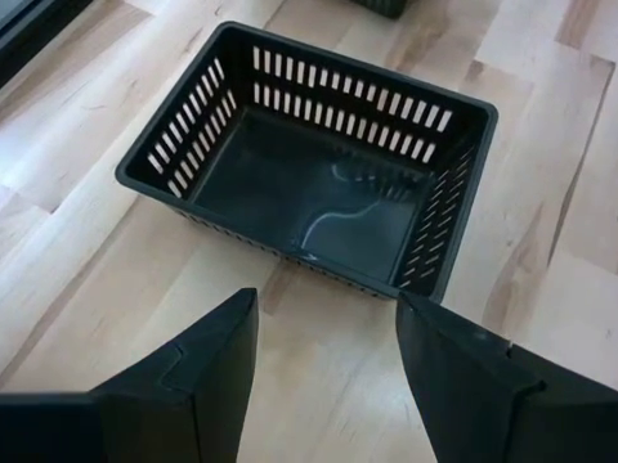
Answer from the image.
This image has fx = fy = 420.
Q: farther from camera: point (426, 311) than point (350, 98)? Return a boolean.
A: False
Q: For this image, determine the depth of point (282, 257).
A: 9.1 inches.
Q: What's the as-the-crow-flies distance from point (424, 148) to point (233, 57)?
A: 4.7 inches.
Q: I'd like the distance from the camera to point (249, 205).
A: 9.5 inches.
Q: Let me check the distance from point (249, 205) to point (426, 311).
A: 6.5 inches.
